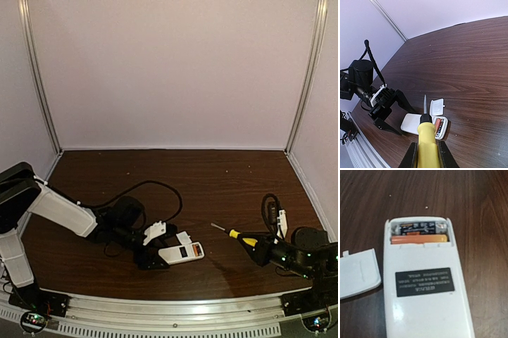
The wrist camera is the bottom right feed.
How far back from the lens is the remote control @ (429, 325)? Answer in inches. Tell me briefly.
Around 3.5 inches.
How far back from the lens is the point at (483, 245)? Answer in inches. Tell me briefly.
Around 5.7 inches.
How far back from the lens is the point at (373, 206)? Answer in inches. Tell me briefly.
Around 6.3 inches.
How far back from the lens is the detached white battery cover @ (348, 274)? Answer in inches. Tell me briefly.
Around 4.7 inches.
How far back from the lens is the point at (479, 219)? Answer in inches. Tell me briefly.
Around 6.4 inches.
How far back from the lens is the point at (439, 192)? Answer in inches. Tell me briefly.
Around 7.0 inches.
